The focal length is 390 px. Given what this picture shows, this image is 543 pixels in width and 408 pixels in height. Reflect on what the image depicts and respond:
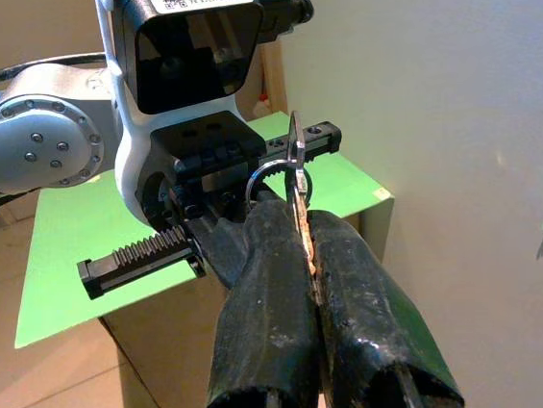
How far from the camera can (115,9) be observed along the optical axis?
0.11 metres

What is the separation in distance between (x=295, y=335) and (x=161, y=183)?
0.12 m

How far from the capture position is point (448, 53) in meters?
0.46

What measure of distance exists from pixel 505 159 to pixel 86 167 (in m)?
0.42

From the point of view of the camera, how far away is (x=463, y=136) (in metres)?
0.48

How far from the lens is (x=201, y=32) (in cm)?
11.6

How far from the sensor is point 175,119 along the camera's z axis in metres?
0.15

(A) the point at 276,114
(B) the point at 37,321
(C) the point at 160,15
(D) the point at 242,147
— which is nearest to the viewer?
(C) the point at 160,15

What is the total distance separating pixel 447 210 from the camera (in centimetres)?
55.6

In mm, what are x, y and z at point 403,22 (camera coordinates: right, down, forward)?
(172, -238, 506)

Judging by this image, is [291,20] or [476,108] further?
[476,108]

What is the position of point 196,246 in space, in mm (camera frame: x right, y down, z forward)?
(-28, 16, 145)

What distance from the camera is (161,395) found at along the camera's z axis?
80.6 cm

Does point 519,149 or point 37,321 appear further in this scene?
point 37,321

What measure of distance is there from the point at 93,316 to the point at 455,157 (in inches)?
21.86

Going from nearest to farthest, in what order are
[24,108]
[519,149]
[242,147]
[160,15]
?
[160,15] < [242,147] < [24,108] < [519,149]

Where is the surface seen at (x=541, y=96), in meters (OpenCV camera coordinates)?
(0.257, -0.102, 0.370)

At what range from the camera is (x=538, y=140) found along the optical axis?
1.269ft

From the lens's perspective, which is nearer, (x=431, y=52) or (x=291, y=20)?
(x=291, y=20)

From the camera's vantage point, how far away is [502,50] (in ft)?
1.28

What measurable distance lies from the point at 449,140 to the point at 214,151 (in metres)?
0.44

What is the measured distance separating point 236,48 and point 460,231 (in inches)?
19.84

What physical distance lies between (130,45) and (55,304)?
1.957ft
